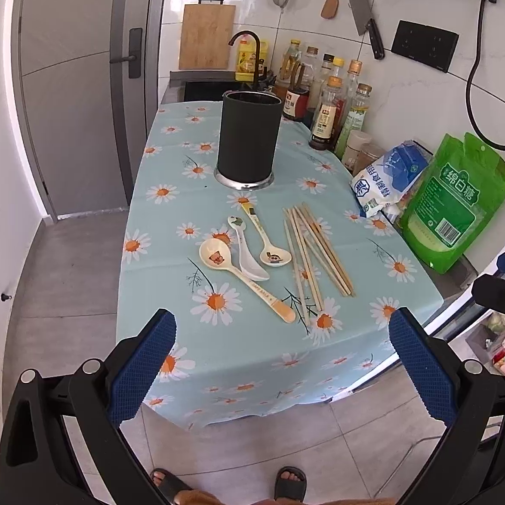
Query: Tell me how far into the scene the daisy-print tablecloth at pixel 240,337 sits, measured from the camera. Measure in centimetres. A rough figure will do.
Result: Roughly 28 centimetres from the viewpoint.
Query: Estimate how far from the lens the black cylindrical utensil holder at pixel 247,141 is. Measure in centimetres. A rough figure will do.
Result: Estimated at 43 centimetres.
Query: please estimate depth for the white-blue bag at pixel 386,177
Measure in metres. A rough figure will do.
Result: Approximately 0.49 metres.
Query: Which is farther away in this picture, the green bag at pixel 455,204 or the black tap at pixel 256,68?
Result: The black tap is more distant.
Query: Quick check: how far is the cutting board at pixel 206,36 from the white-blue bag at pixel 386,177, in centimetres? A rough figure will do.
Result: approx 116 centimetres
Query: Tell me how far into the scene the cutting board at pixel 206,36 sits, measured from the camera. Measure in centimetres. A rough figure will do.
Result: I'd say 99 centimetres.
